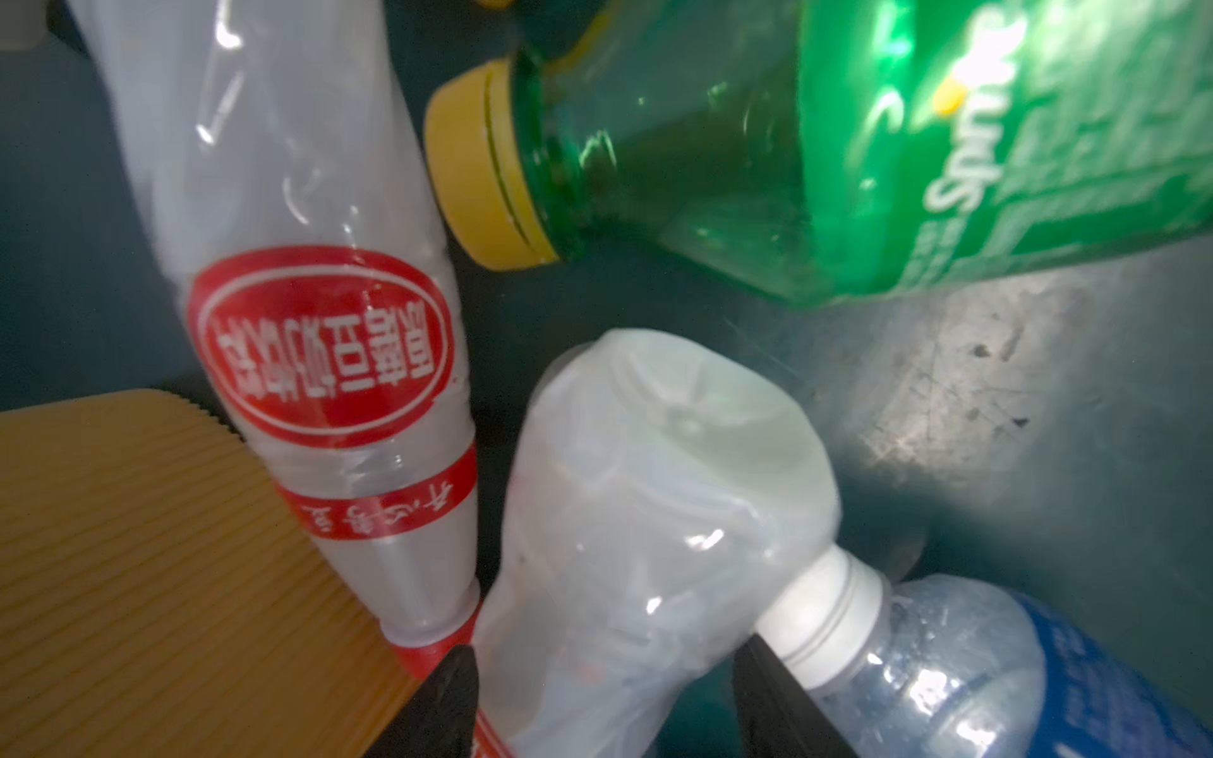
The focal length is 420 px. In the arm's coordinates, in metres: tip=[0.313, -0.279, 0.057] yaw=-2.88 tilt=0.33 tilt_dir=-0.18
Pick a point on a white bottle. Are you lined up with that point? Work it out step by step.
White bottle: pixel (271, 153)
Spot straight below the gripper: (637, 530)
Offset right in the picture ~ -0.049 m
Offset up in the picture ~ 0.093 m
Picture right, in the arm's axes = (cos(yaw), sin(yaw)) = (cos(-2.88), sin(-2.88)) = (-0.966, -0.259)
Picture up, in the arm's axes = (-sin(yaw), cos(yaw)) = (0.259, -0.966)
Move = offset right * picture right + offset up * picture up = -0.049 * (-0.966, -0.259) + 0.093 * (0.259, -0.966) = (0.071, -0.077) m
Goal = tip + move = (0.313, -0.279) + (0.071, -0.077) = (0.384, -0.356) m
Length of the move = sqrt(0.071**2 + (-0.077)**2) = 0.105 m
Lined up (within 0.02 m)? 0.105 >= 0.02, so no
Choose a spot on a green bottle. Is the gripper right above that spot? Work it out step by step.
Green bottle: pixel (844, 148)
Spot straight below the gripper: (637, 530)
Offset right in the picture ~ 0.034 m
Offset up in the picture ~ 0.090 m
Picture right, in the arm's axes = (cos(yaw), sin(yaw)) = (cos(-2.88), sin(-2.88)) = (-0.966, -0.259)
Picture up, in the arm's axes = (-sin(yaw), cos(yaw)) = (0.259, -0.966)
Move = offset right * picture right + offset up * picture up = 0.034 * (-0.966, -0.259) + 0.090 * (0.259, -0.966) = (-0.010, -0.096) m
Goal = tip + move = (0.313, -0.279) + (-0.010, -0.096) = (0.303, -0.375) m
Length of the move = sqrt((-0.010)**2 + (-0.096)**2) = 0.097 m
Lined up (within 0.02 m)? 0.097 >= 0.02, so no
